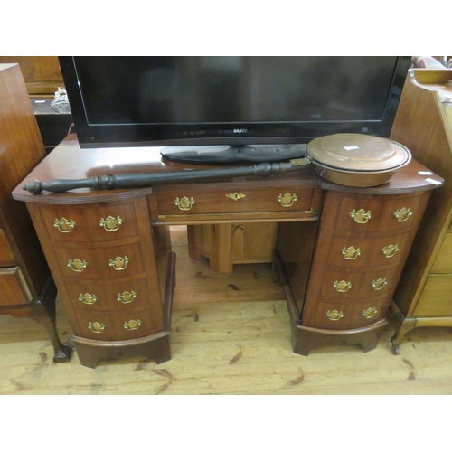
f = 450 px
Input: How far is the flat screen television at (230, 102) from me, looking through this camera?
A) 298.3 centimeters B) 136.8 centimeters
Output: B)
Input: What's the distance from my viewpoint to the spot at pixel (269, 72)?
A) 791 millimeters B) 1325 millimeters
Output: B)
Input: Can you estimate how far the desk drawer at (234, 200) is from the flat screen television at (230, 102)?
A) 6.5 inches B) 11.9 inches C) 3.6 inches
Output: B)
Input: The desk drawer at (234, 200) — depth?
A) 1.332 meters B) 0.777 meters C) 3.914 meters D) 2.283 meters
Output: A)
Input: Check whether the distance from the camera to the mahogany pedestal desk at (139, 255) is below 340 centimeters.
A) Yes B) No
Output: A)
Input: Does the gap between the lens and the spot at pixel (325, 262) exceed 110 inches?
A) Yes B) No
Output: B)
